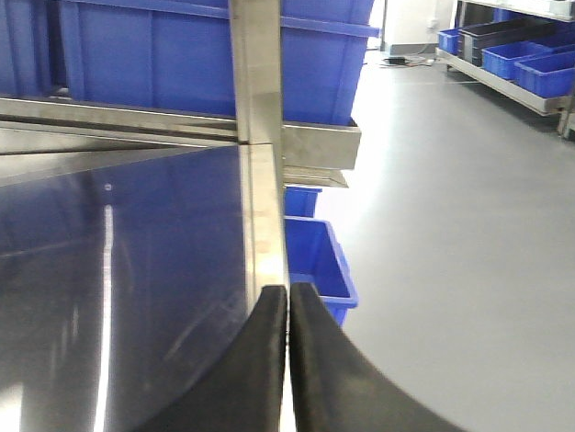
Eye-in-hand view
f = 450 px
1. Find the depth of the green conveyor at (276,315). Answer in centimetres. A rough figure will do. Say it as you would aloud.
green conveyor not visible
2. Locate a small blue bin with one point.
(318,264)
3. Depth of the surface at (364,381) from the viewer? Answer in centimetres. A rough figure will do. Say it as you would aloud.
seven centimetres
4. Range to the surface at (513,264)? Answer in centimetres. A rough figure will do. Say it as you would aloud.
one hundred seventy-two centimetres
